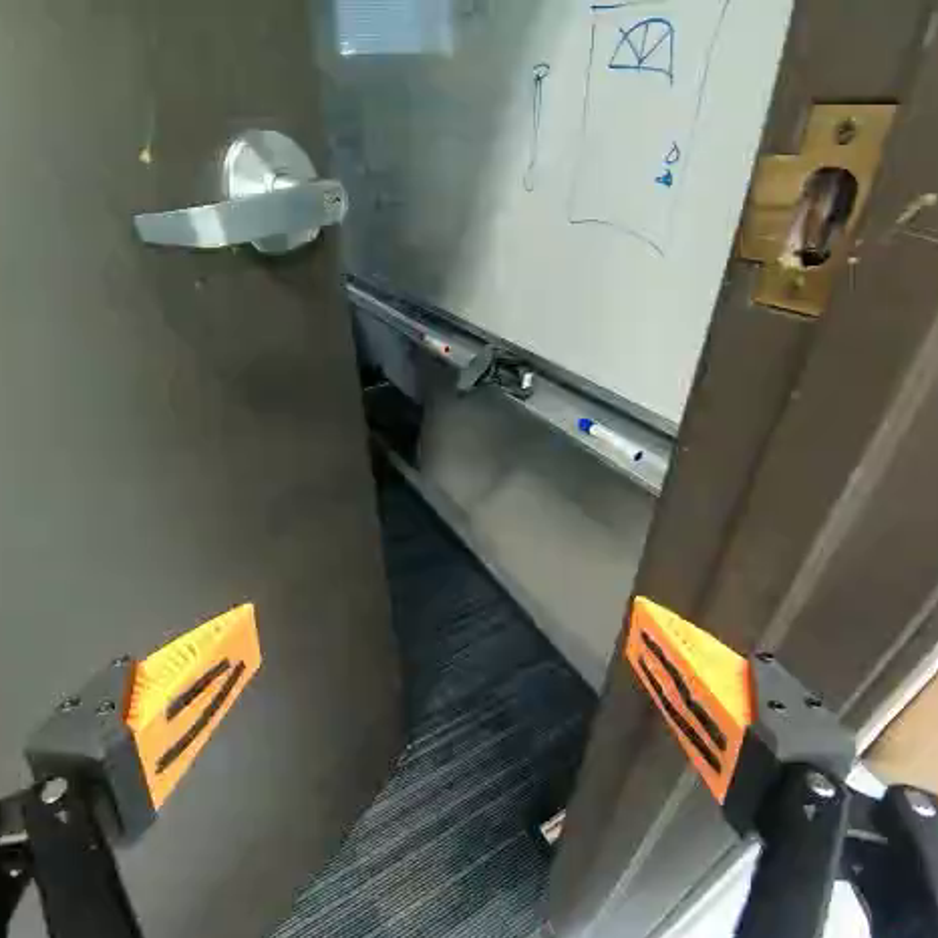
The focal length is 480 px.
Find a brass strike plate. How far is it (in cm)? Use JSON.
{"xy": [818, 212], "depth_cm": 18.0}
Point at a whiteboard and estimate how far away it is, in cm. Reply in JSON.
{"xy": [645, 182], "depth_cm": 55.8}
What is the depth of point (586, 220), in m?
0.649
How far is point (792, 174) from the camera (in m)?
0.183
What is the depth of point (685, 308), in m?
0.566
